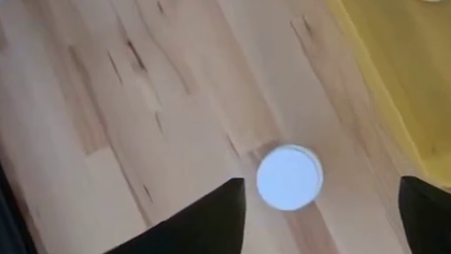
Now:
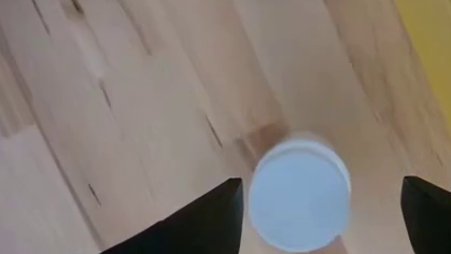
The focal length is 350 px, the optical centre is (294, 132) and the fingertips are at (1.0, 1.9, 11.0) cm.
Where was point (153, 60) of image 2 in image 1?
[191, 99]
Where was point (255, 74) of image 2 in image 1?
[262, 107]
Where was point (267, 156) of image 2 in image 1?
[267, 157]
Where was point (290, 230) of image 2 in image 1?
[280, 194]
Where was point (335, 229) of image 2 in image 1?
[310, 197]
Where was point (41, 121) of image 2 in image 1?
[113, 143]
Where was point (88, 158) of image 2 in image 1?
[145, 168]
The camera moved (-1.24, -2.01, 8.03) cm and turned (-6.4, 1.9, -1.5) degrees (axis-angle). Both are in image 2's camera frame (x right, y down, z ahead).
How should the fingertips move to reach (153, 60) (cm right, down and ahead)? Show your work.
Match in image 1: (191, 99)
Lens distortion: small
Corrected for the turn = (191, 99) rotated by (6.4, -1.9, 1.5) degrees = (178, 55)
Shift in x = 178 - 153 = 25 px
Pixels from centre = 178 - 294 = -116 px
Depth = (focal length * move right - pixels from centre * move ahead) / shift = (350 * (-1.24) - (-116) * 8.03) / 25 = (-434 - (-931.48)) / 25 = 497.48 / 25 = 19.9 cm
Right of the camera = (x - centre x) * depth / focal length = (153 - 294) * 19.9 / 350 = -8.0 cm
Down from the camera = (y - centre y) * depth / focal length = (60 - 132) * 19.9 / 350 = -4.1 cm
From the fingertips = (right, down, depth) - fingertips = (-8.0, -4.1, 19.9) - (1.0, 1.9, 11.0) = (-9.0, -6.0, 8.9) cm
Between the fingers? no
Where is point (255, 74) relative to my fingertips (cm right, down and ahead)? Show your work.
Match in image 1: (262, 107)
Lens distortion: small
Corrected for the turn = (262, 107) rotated by (6.4, -1.9, 1.5) degrees = (251, 66)
Shift in y = 66 - 74 = -8 px, too small to triangulate
Estimated depth ~ 18.7 cm
Right of the camera = (x - centre x) * depth / focal length = (255 - 294) * 18.7 / 350 = -2.1 cm
Down from the camera = (y - centre y) * depth / focal length = (74 - 132) * 18.7 / 350 = -3.1 cm
From the fingertips = (right, down, depth) - fingertips = (-2.1, -3.1, 18.7) - (1.0, 1.9, 11.0) = (-3.1, -5.0, 7.7) cm
Between the fingers? no
